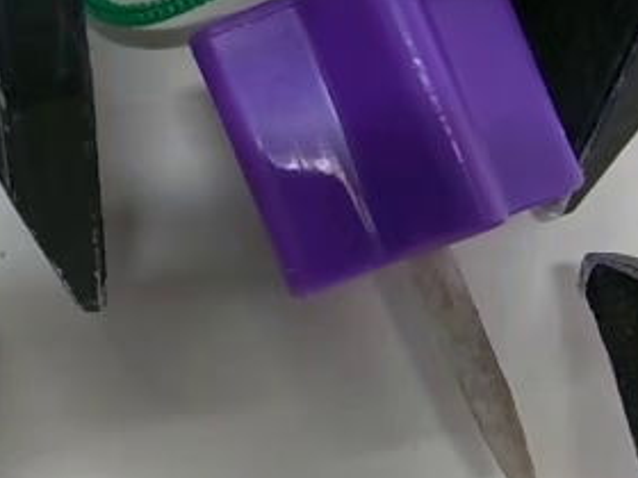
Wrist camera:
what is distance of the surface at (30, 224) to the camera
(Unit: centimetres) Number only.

7.7

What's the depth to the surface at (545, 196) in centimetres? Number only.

8.7

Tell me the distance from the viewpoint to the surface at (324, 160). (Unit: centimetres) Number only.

8.5

